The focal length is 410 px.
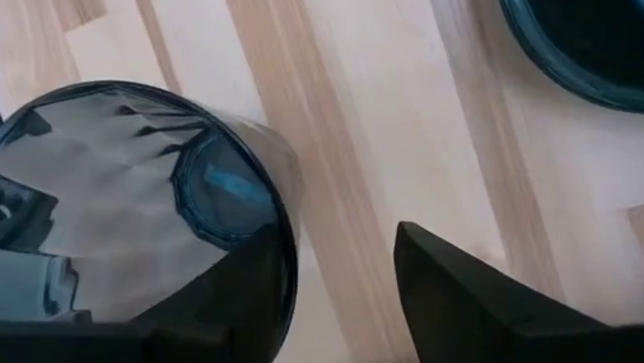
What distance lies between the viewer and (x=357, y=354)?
228 mm

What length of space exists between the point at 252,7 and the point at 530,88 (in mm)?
136

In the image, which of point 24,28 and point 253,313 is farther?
point 24,28

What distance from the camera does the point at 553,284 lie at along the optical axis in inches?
8.37

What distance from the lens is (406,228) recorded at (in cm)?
10.4

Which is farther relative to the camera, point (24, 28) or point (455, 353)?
point (24, 28)

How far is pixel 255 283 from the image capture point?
0.233 feet

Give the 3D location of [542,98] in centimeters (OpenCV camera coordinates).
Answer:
(10.2, -3.8, 19.5)

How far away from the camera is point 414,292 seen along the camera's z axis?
0.091 metres

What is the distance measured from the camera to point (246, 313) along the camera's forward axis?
0.210 feet

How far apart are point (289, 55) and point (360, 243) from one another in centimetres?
10.1

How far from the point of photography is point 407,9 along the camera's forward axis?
192 millimetres

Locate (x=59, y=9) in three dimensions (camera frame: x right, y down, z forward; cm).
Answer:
(-13.4, -8.8, 20.0)

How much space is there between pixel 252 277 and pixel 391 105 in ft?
0.479

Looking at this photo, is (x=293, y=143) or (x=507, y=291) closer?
(x=507, y=291)

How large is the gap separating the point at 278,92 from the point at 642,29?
0.149 meters

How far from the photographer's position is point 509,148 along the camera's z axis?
201 millimetres
